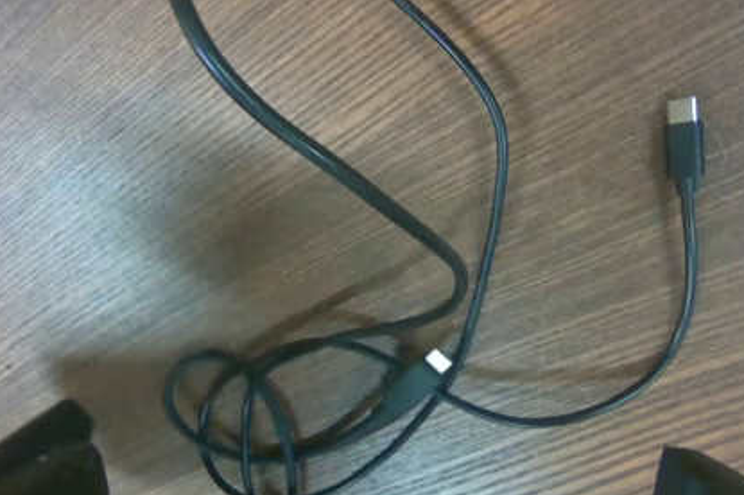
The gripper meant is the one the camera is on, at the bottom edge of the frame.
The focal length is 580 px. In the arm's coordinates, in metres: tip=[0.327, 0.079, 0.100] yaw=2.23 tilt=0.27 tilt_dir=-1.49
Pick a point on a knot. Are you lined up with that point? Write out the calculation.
Knot: pixel (305, 409)
Where the gripper would land: (465, 275)
Offset right in the picture ≈ -0.061 m
Offset up in the picture ≈ -0.062 m
Picture right, in the arm's axes = (cos(yaw), sin(yaw)) = (cos(2.23), sin(2.23)) = (-0.612, 0.790)
Picture up, in the arm's axes = (-sin(yaw), cos(yaw)) = (-0.790, -0.612)
Move = offset right · picture right + offset up · picture up = -0.061 · (-0.612, 0.790) + (-0.062) · (-0.790, -0.612) = (0.086, -0.010) m
New position = tip + move = (0.327, 0.079) + (0.086, -0.010) = (0.413, 0.069) m
Length of the move = √(0.086² + (-0.010)²) = 0.087 m
Lined up (within 0.02 m)? 0.087 ≥ 0.02, so no
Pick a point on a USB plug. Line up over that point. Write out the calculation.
USB plug: pixel (685, 135)
Where the gripper would land: (465, 275)
Offset right in the picture ≈ 0.064 m
Offset up in the picture ≈ 0.049 m
Picture right, in the arm's axes = (cos(yaw), sin(yaw)) = (cos(2.23), sin(2.23)) = (-0.612, 0.790)
Picture up, in the arm's axes = (-sin(yaw), cos(yaw)) = (-0.790, -0.612)
Move = offset right · picture right + offset up · picture up = 0.064 · (-0.612, 0.790) + 0.049 · (-0.790, -0.612) = (-0.078, 0.021) m
New position = tip + move = (0.327, 0.079) + (-0.078, 0.021) = (0.249, 0.100) m
Length of the move = √((-0.078)² + 0.021²) = 0.081 m
Lined up already (within 0.02 m)? 0.081 ≥ 0.02, so no
